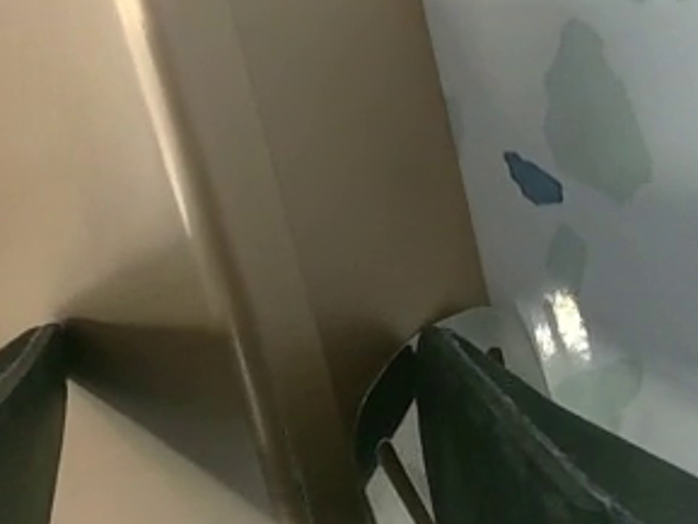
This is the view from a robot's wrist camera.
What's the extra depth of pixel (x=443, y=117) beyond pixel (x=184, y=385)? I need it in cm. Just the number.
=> 3.1
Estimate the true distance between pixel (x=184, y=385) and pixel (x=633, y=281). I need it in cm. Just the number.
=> 7.0
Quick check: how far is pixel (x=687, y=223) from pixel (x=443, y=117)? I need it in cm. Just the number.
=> 4.1
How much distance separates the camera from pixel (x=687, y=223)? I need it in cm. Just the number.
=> 13.9
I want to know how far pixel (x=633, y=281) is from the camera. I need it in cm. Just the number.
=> 14.9
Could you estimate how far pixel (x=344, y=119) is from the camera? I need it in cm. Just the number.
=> 13.6
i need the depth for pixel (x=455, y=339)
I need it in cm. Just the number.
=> 14.0
